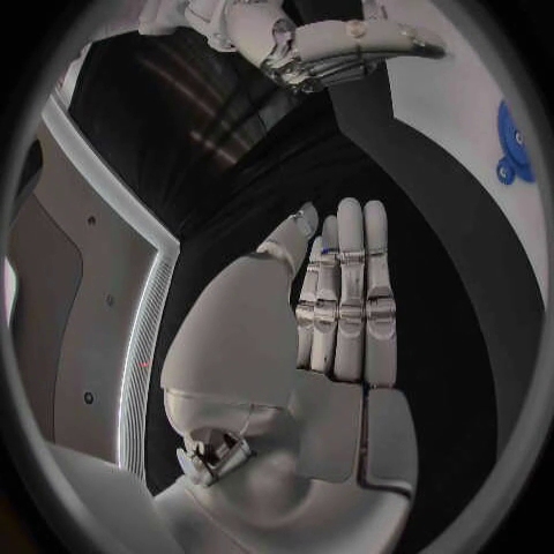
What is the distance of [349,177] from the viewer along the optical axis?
2.349ft

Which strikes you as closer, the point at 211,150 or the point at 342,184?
the point at 342,184

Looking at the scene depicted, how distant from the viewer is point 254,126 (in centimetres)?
95.7

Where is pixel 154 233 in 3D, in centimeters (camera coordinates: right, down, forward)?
(-114.2, -33.4, 115.3)

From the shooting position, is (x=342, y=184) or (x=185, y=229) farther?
(x=185, y=229)

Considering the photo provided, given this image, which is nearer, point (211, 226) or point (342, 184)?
point (342, 184)

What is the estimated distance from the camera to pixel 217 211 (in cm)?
124.9

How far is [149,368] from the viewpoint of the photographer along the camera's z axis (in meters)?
0.94

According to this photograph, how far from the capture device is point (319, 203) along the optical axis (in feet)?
2.44

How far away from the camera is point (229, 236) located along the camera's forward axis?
101.0cm

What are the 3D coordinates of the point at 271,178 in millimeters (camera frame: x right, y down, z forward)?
(-54, -573, 1034)

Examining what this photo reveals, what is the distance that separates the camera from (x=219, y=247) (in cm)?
101.6

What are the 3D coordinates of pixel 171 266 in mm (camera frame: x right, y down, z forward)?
(-1023, -101, 1295)

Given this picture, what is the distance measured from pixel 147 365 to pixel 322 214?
59.73 inches

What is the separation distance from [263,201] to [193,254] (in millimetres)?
691

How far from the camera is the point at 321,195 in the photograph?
757 millimetres

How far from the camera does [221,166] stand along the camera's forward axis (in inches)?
43.66

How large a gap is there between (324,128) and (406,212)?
80.7cm

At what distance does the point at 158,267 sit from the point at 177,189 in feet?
1.89

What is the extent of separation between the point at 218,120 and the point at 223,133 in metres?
0.09

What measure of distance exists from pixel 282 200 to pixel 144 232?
3.993ft
